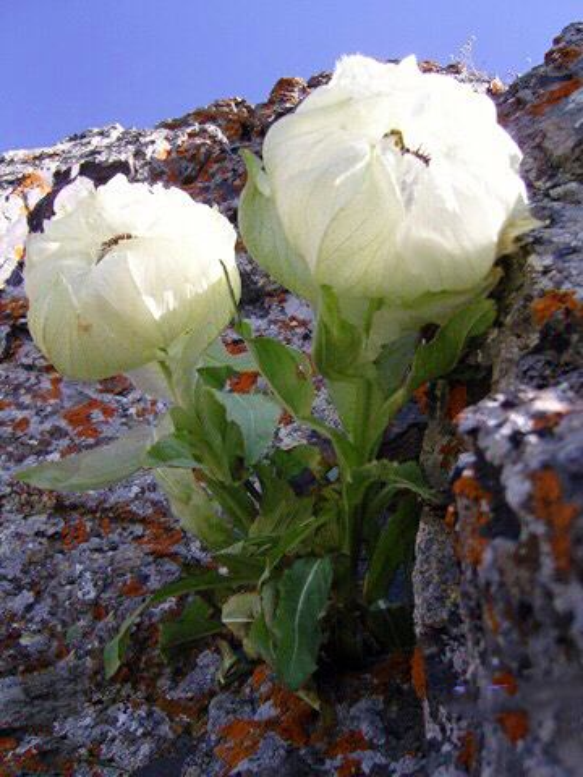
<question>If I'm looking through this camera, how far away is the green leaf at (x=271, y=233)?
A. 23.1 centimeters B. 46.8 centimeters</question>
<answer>B</answer>
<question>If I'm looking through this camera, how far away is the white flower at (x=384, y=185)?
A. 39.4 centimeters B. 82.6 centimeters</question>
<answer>A</answer>
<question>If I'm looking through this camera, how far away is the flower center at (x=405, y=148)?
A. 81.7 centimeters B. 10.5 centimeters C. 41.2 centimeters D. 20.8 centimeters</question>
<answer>C</answer>
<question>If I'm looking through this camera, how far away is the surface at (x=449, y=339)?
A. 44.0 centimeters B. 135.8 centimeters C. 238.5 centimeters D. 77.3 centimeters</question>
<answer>A</answer>
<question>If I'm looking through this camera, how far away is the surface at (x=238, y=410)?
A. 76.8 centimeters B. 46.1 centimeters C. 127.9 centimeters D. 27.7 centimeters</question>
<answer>B</answer>
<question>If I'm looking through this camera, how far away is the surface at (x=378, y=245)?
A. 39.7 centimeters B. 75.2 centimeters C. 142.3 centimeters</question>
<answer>A</answer>
